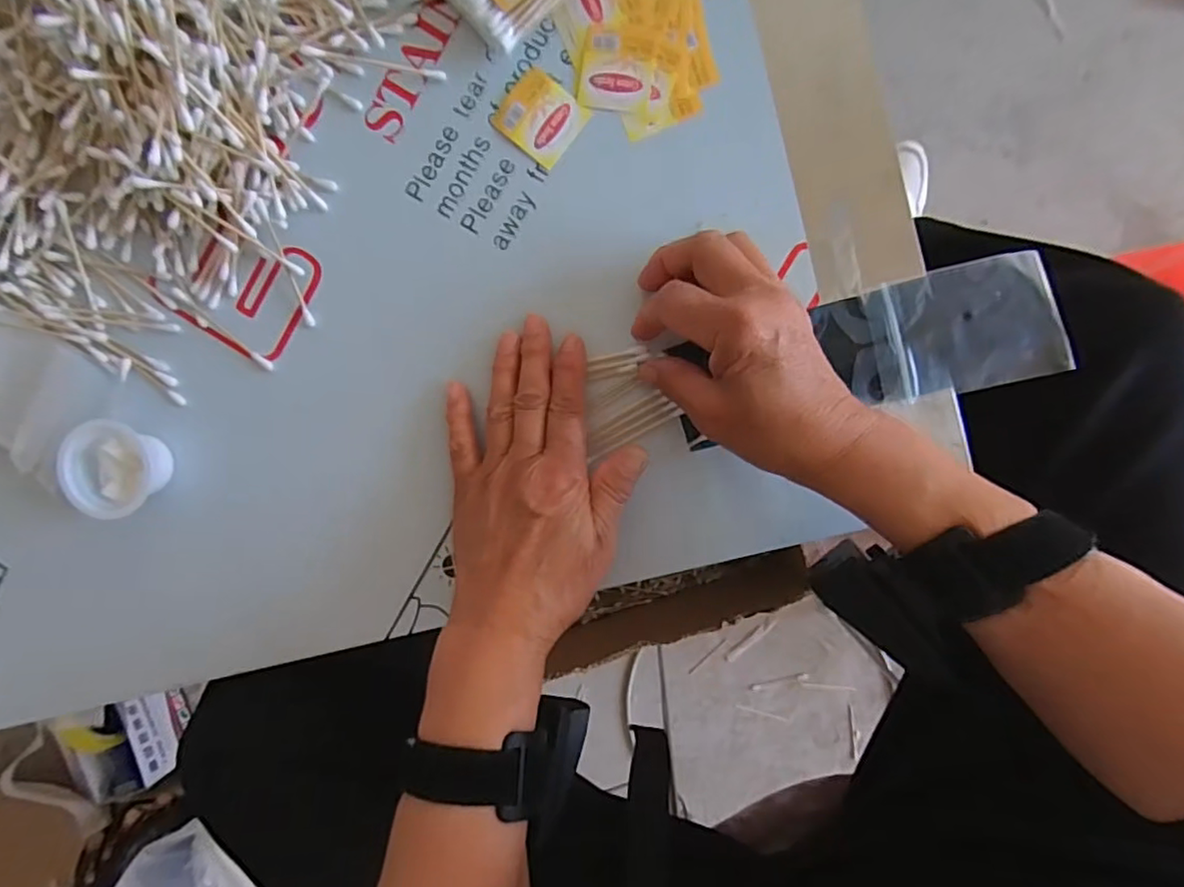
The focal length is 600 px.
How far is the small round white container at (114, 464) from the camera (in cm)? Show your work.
Edges: (55, 469), (174, 469)
Actual span ≈ 6.8 cm
Span in the image = 174 - 55 = 119 px
Distance = focal length * actual span / span in the image = 600 * 6.8 / 119 = 34.3 cm
